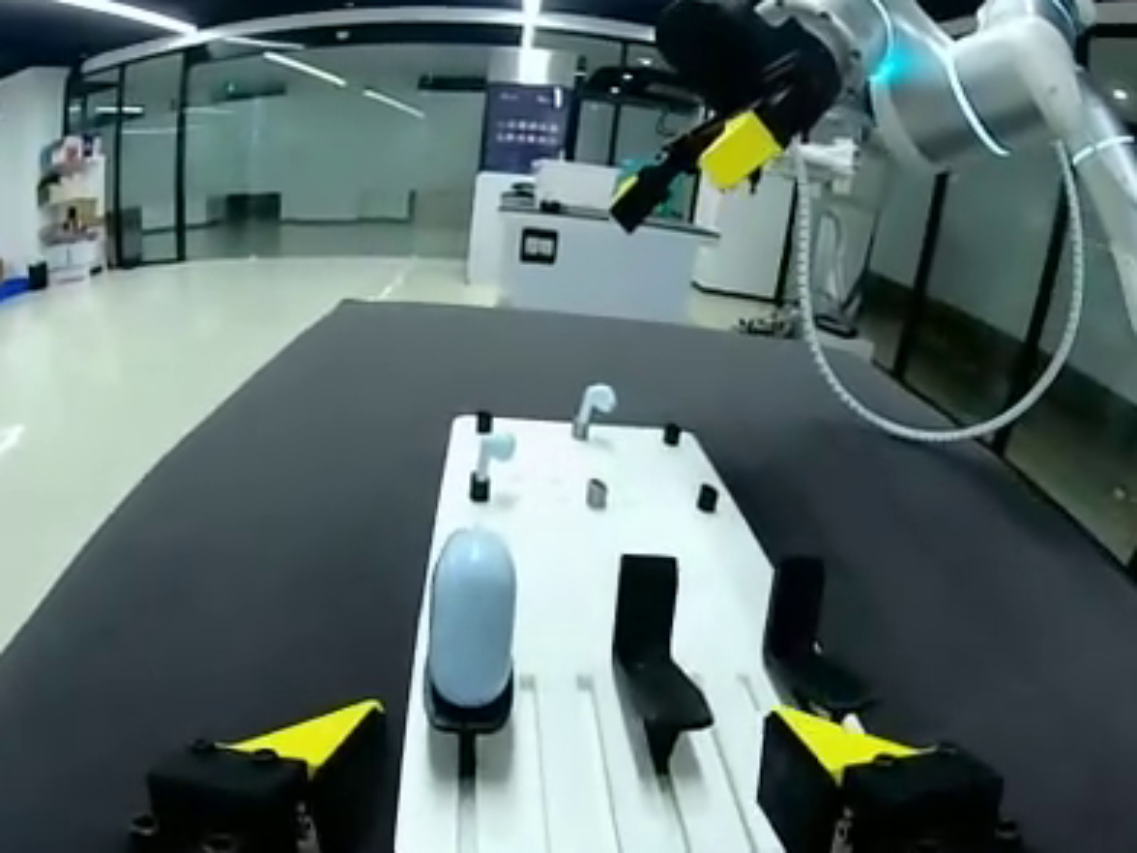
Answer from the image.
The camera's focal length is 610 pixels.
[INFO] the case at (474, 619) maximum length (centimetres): 5.8
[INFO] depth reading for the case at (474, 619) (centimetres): 16.1
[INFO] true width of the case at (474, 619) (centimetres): 2.3
